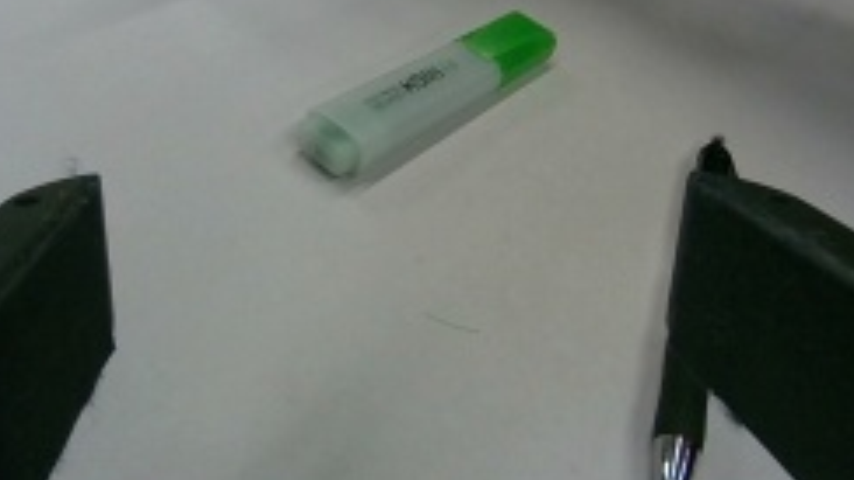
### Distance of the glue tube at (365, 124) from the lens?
The glue tube at (365, 124) lies at roughly 23.1 centimetres from the camera.

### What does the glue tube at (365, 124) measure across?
A gripper closing on the glue tube at (365, 124) needs an opening of about 2.1 centimetres.

